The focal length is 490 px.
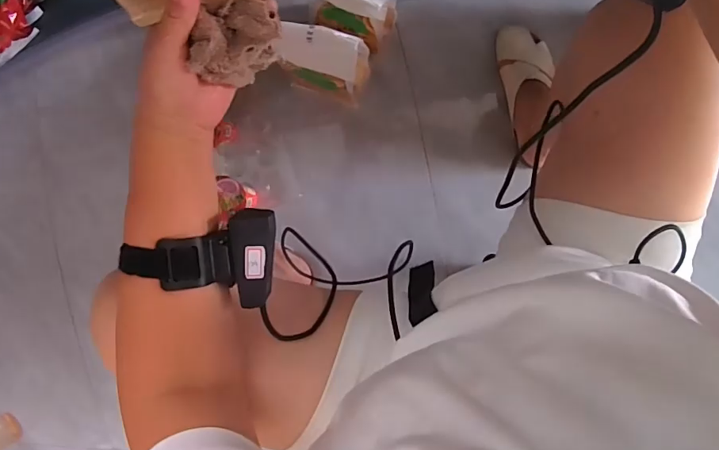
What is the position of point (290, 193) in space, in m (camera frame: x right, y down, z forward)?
(-0.119, -0.055, 0.839)

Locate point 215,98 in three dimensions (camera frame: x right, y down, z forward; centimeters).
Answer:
(-10.0, -8.9, 32.4)

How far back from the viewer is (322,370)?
1.425 feet

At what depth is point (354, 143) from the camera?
84.6 centimetres

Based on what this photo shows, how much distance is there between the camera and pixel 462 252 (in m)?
0.799

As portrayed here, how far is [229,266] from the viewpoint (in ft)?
1.123

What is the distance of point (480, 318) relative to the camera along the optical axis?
343 millimetres

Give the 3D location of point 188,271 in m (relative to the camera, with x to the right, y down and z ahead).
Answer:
(-0.116, 0.031, 0.316)

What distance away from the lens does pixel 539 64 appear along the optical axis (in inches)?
29.91

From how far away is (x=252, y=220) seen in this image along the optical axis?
1.104 ft

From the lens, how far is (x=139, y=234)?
0.315m

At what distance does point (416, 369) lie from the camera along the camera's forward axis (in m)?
0.321
